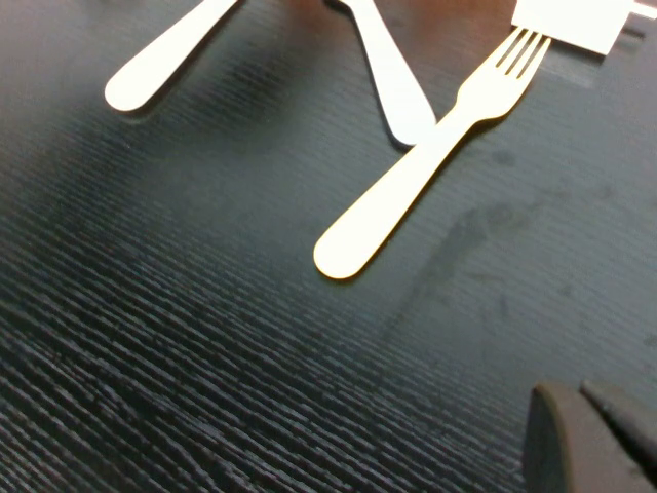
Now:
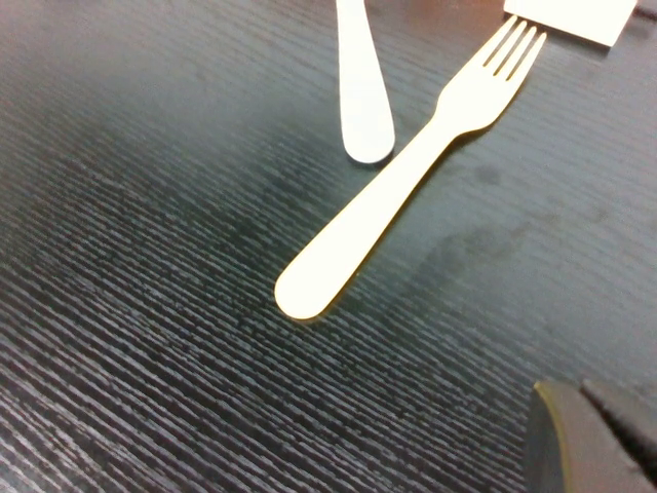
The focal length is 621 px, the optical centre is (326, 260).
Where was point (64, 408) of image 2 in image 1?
[107, 362]
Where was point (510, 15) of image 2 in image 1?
[516, 27]
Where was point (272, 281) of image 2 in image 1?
[309, 248]
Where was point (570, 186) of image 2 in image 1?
[577, 168]
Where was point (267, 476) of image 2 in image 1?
[308, 422]
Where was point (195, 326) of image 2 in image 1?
[236, 287]
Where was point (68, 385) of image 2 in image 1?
[111, 341]
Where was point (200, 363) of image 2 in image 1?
[241, 320]
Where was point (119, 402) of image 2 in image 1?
[163, 355]
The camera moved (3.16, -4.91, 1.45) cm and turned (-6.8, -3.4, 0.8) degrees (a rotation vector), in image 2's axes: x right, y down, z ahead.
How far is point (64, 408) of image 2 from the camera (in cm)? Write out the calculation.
Match in image 1: (107, 362)
Lens distortion: small
Corrected for the turn = (107, 362) rotated by (6.8, 3.4, -0.8) degrees = (151, 289)
Shift in y = 289 − 408 = -119 px
Pixels from centre = 289 − 260 = 29 px
Depth = (focal length × move down − pixels from centre × move ahead) / shift = (621 × (-4.91) − 29 × 1.45) / (-119) = (-3049.11 − 42.05) / (-119) = -3091.16 / (-119) = 26.0 cm
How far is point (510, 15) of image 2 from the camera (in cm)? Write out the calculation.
Match in image 1: (516, 27)
Lens distortion: small
Corrected for the turn = (516, 27) rotated by (6.8, 3.4, -0.8) degrees = (565, -71)
Shift in y = -71 − 15 = -86 px
Pixels from centre = -71 − 260 = -331 px
Depth = (focal length × move down − pixels from centre × move ahead) / shift = (621 × (-4.91) − (-331) × 1.45) / (-86) = (-3049.11 − (-479.95)) / (-86) = -2569.16 / (-86) = 29.9 cm
